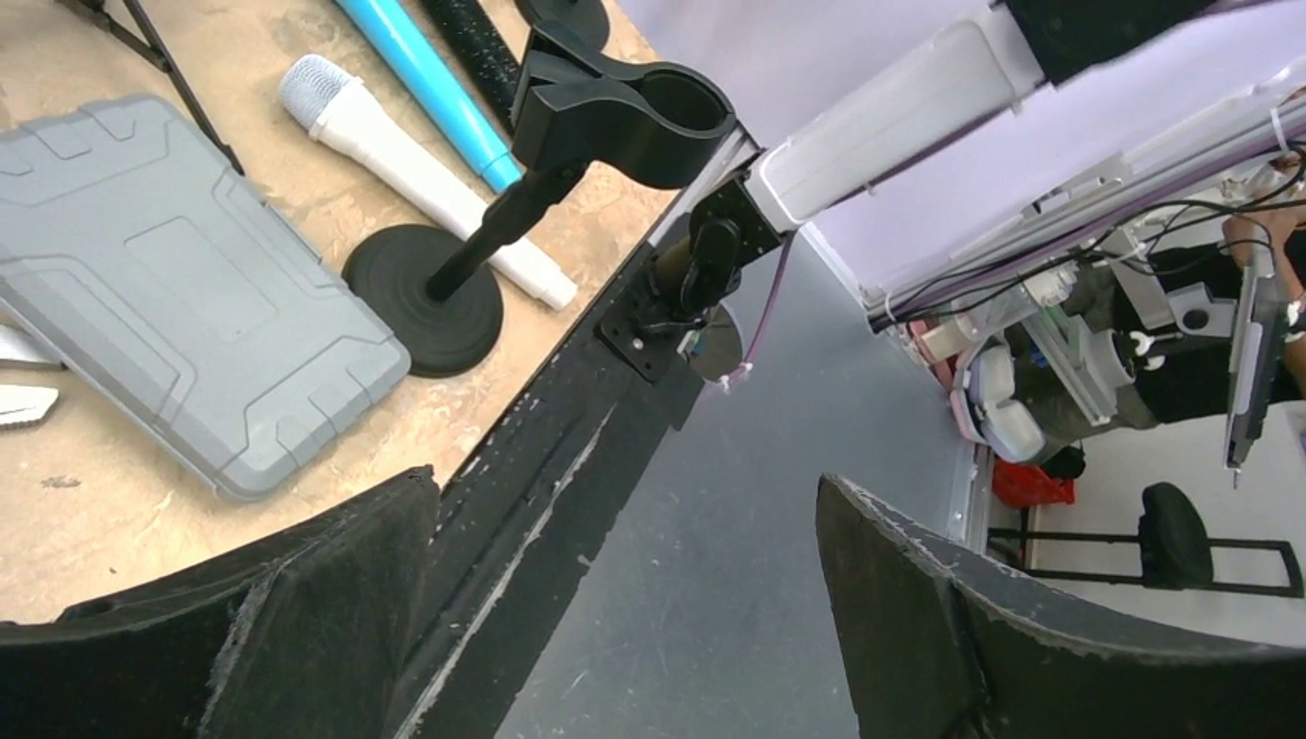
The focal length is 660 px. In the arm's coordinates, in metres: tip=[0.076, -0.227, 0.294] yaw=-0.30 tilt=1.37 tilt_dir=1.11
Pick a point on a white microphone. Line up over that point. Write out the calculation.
White microphone: pixel (328, 100)
Where the gripper would land: (312, 612)
Gap right in the image ≈ -0.067 m (measured in the arm's xy plane; from this camera angle, the point appears right of the landing spot)
Gap up in the image ≈ 0.293 m
Image right, in the arm's axes = (cos(yaw), sin(yaw)) = (cos(-0.30), sin(-0.30)) = (0.955, -0.296)
Image up, in the arm's axes = (-sin(yaw), cos(yaw)) = (0.296, 0.955)
Move = gap right × image right + gap up × image up = -0.067 × (0.955, -0.296) + 0.293 × (0.296, 0.955) = (0.023, 0.300) m
Goal = tip + move = (0.076, -0.227) + (0.023, 0.300) = (0.099, 0.073) m
Distance to move = √(0.023² + 0.300²) = 0.301 m
Lined up before the move (within 0.02 m)? 0.301 ≥ 0.02, so no
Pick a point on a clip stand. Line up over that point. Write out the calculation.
Clip stand: pixel (632, 116)
Where the gripper would land: (312, 612)
Gap right in the image ≈ 0.034 m
Gap up in the image ≈ 0.183 m
Image right, in the arm's axes = (cos(yaw), sin(yaw)) = (cos(-0.30), sin(-0.30)) = (0.955, -0.296)
Image up, in the arm's axes = (-sin(yaw), cos(yaw)) = (0.296, 0.955)
Move = gap right × image right + gap up × image up = 0.034 × (0.955, -0.296) + 0.183 × (0.296, 0.955) = (0.087, 0.165) m
Goal = tip + move = (0.076, -0.227) + (0.087, 0.165) = (0.163, -0.062) m
Distance to move = √(0.087² + 0.165²) = 0.187 m
Lined up before the move (within 0.02 m)? 0.187 ≥ 0.02, so no
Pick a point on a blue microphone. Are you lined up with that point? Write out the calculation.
Blue microphone: pixel (419, 60)
Where the gripper would land: (312, 612)
Gap right in the image ≈ -0.020 m (measured in the arm's xy plane; from this camera angle, the point appears right of the landing spot)
Gap up in the image ≈ 0.376 m
Image right, in the arm's axes = (cos(yaw), sin(yaw)) = (cos(-0.30), sin(-0.30)) = (0.955, -0.296)
Image up, in the arm's axes = (-sin(yaw), cos(yaw)) = (0.296, 0.955)
Move = gap right × image right + gap up × image up = -0.020 × (0.955, -0.296) + 0.376 × (0.296, 0.955) = (0.092, 0.365) m
Goal = tip + move = (0.076, -0.227) + (0.092, 0.365) = (0.168, 0.138) m
Distance to move = √(0.092² + 0.365²) = 0.376 m
Lined up (within 0.02 m)? 0.376 ≥ 0.02, so no
